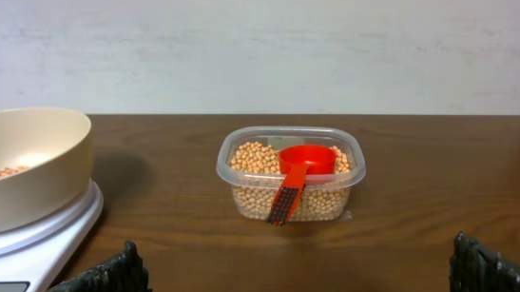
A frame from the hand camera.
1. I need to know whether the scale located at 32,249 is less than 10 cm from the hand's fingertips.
No
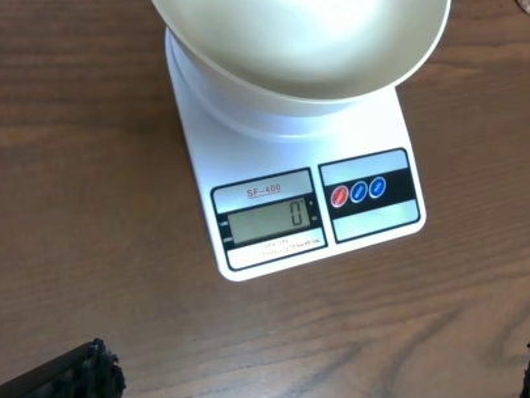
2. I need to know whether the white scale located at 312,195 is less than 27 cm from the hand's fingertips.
Yes
